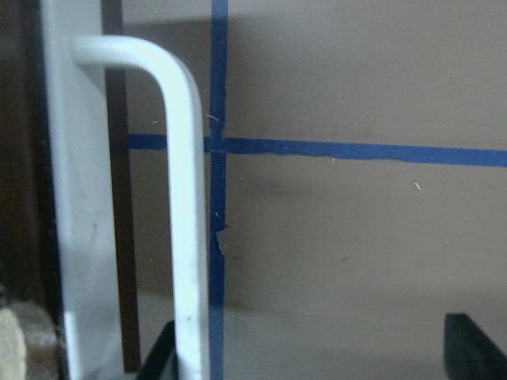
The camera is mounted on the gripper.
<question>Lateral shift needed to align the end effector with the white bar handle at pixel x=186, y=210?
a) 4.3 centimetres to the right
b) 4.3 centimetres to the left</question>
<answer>b)</answer>
